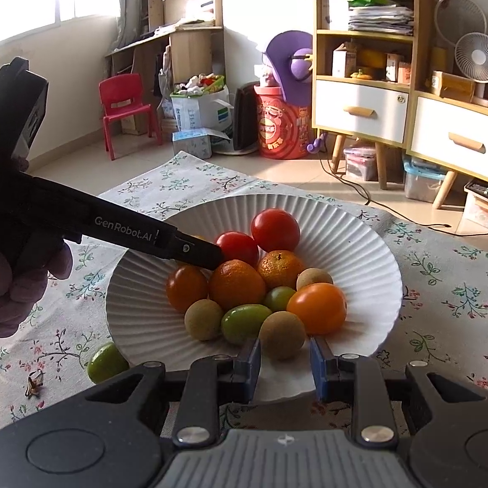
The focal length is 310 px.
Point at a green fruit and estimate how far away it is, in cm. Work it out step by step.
Pixel: (241, 323)
Opposite edges: (230, 343), (254, 304)
Size in pixels = √((254 - 230)² + (343 - 304)²) = 46 px
Physical size ≈ 2.8 cm
Depth = focal length × physical size / size in pixels = 310 × 2.8 / 46 = 18.9 cm
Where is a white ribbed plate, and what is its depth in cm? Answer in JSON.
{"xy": [145, 329], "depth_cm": 18.4}
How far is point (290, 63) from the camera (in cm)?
106.3
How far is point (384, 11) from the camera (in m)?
0.70
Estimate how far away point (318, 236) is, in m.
0.27
